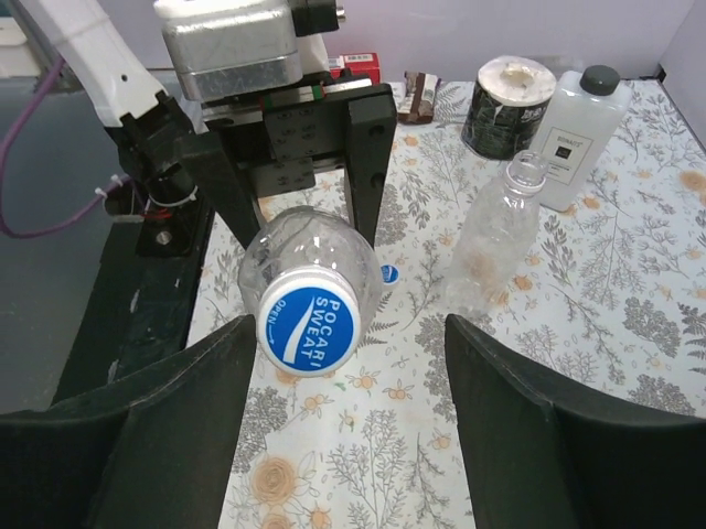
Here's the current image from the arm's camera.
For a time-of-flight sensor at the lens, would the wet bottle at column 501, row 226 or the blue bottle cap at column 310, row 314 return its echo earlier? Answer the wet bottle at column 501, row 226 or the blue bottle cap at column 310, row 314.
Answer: the blue bottle cap
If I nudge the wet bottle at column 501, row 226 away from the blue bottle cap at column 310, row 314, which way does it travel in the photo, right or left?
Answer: right
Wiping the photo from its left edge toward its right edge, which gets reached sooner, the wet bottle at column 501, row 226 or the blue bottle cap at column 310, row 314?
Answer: the blue bottle cap
